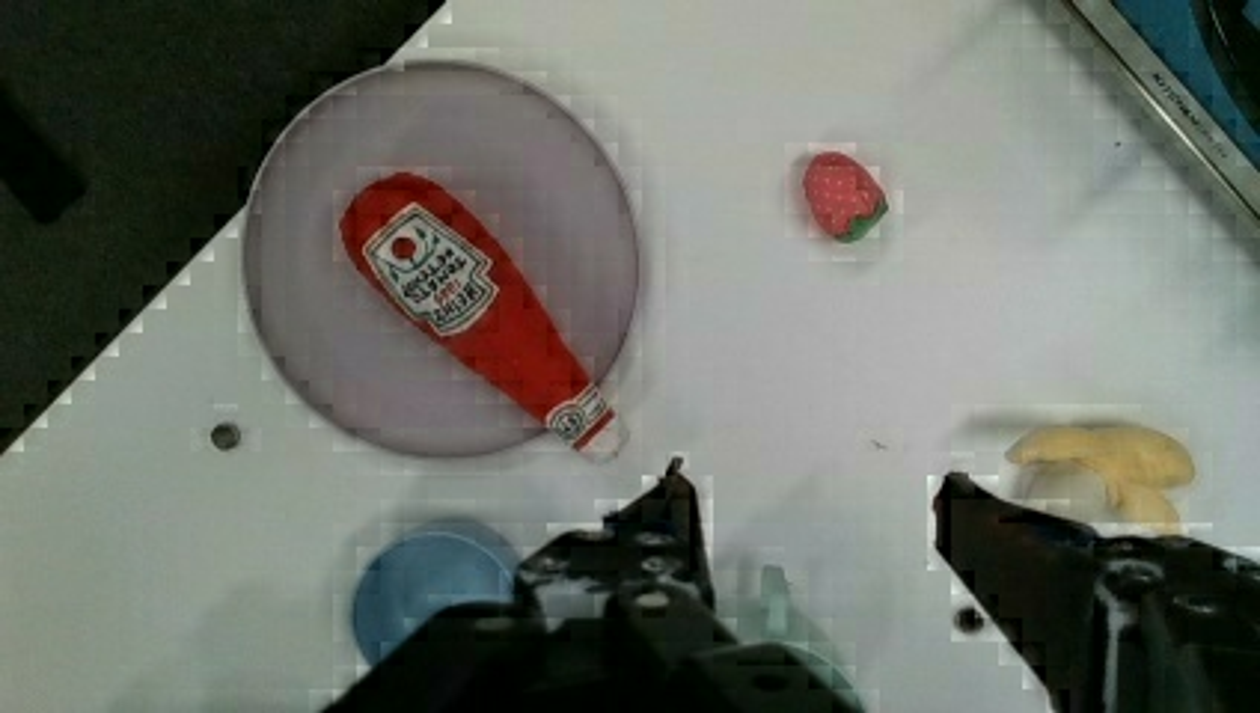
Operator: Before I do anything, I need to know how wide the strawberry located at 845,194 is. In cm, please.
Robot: 5.9 cm.
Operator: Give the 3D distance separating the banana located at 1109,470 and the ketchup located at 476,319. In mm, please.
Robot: 404 mm.
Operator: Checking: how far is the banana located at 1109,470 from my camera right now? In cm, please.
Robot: 57.9 cm.
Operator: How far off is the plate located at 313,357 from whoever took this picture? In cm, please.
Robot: 56.3 cm.
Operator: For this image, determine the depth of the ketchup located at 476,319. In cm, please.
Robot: 52.6 cm.
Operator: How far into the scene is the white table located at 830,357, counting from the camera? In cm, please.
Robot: 59.4 cm.
